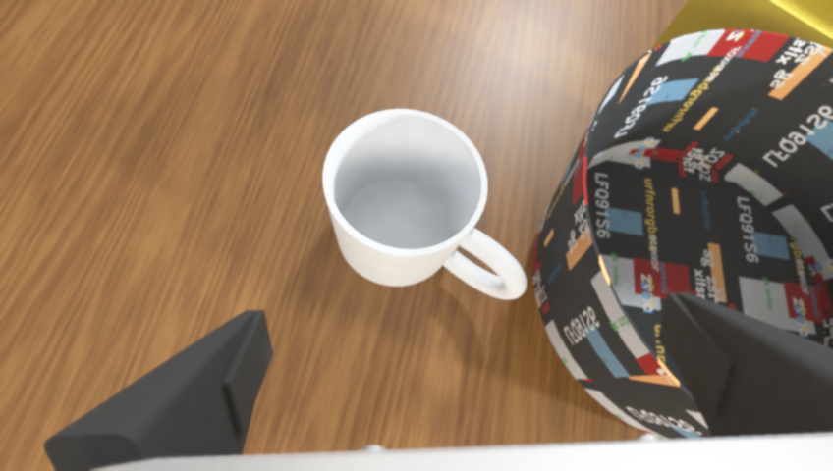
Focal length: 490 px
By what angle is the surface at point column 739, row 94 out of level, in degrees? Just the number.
82
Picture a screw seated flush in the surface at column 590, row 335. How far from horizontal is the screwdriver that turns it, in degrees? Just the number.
8
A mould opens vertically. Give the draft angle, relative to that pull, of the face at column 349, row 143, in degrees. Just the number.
3
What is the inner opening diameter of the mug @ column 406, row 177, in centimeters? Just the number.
7
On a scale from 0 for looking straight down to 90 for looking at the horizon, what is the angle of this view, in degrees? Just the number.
23
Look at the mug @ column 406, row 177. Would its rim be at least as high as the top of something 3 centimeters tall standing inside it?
Yes.
